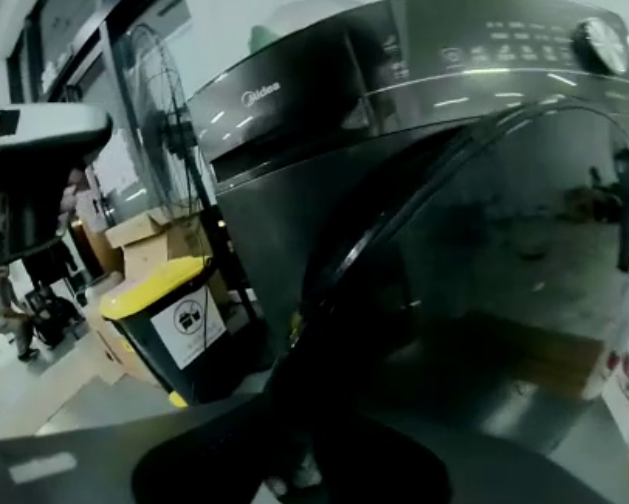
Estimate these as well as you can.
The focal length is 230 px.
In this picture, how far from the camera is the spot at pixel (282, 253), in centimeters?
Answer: 28.5
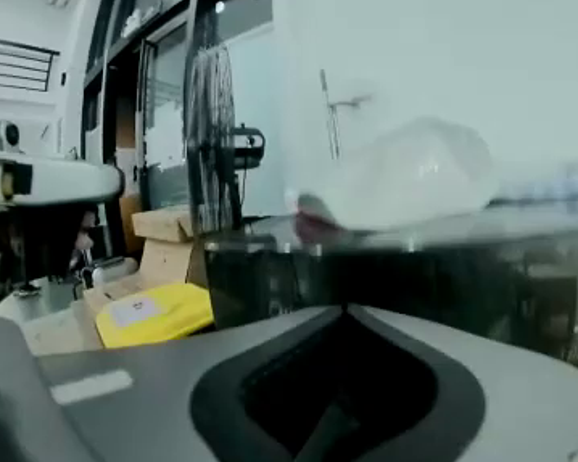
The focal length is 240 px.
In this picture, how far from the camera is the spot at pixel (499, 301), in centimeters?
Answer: 9.5
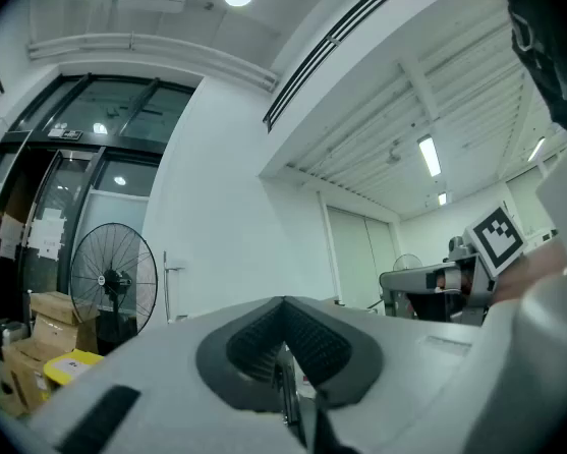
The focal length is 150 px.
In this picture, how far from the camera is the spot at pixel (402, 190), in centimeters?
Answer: 307.3
